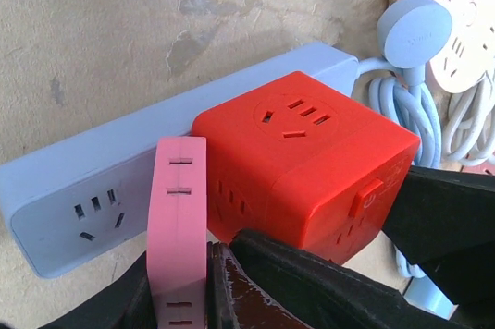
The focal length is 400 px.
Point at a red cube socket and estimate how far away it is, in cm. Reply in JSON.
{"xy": [309, 156], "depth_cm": 12.9}
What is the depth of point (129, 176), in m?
0.14
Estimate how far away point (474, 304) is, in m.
0.16
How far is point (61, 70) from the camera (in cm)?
16.2
